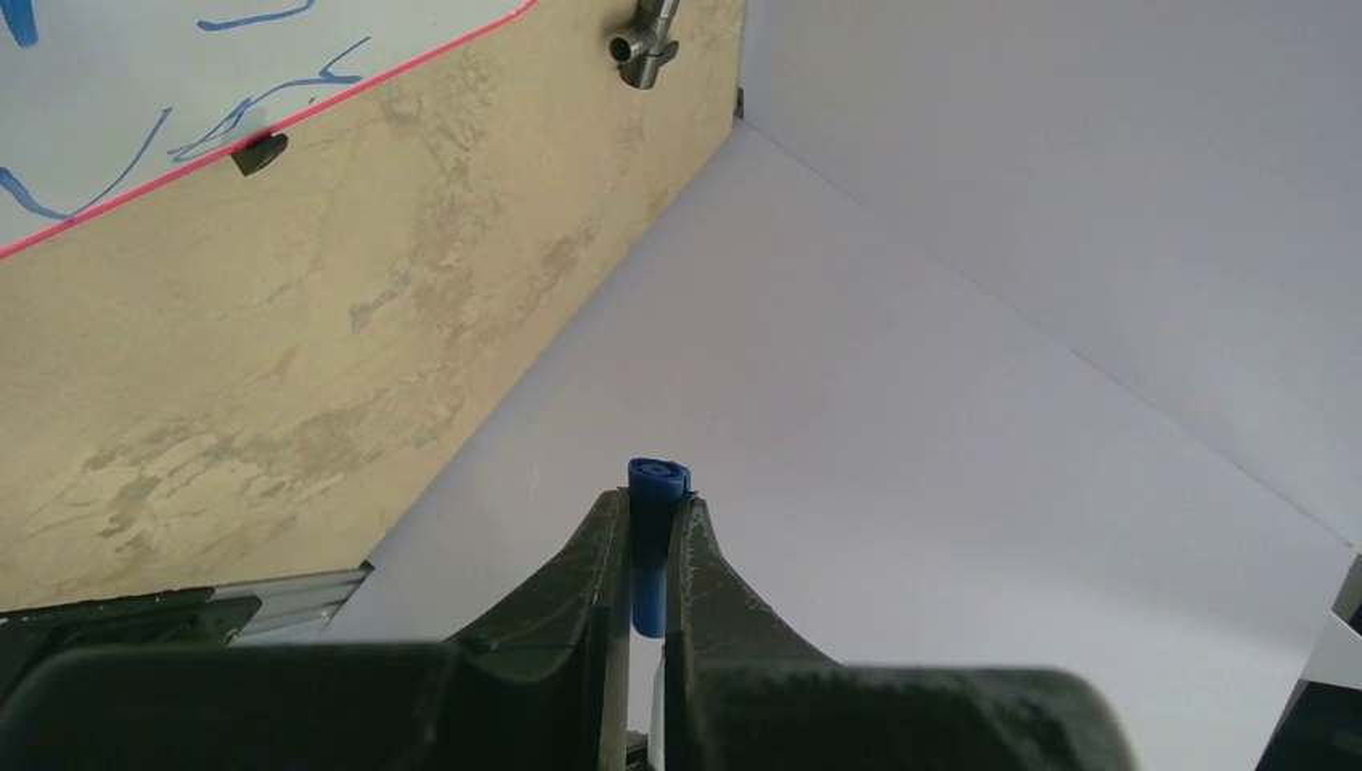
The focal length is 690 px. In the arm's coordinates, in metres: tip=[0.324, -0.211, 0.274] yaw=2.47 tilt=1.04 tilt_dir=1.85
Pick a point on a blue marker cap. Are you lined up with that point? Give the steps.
Blue marker cap: at (659, 477)
Spot straight below the gripper: (94, 82)
Gap right in the picture ≈ 0.004 m
Gap up in the picture ≈ 0.019 m (measured in the arm's xy plane; from this camera angle, the point appears below the landing spot)
Picture right, in the arm's axes = (cos(yaw), sin(yaw)) = (cos(2.47), sin(2.47)) = (-0.783, 0.622)
Picture up, in the arm's axes = (-sin(yaw), cos(yaw)) = (-0.622, -0.783)
Move = gap right · picture right + gap up · picture up = 0.004 · (-0.783, 0.622) + 0.019 · (-0.622, -0.783) = (-0.015, -0.012) m
New position = tip + move = (0.324, -0.211) + (-0.015, -0.012) = (0.309, -0.223) m
Length of the move = √((-0.015)² + (-0.012)²) = 0.019 m
Lined up (within 0.02 m)? 0.019 < 0.02, so yes
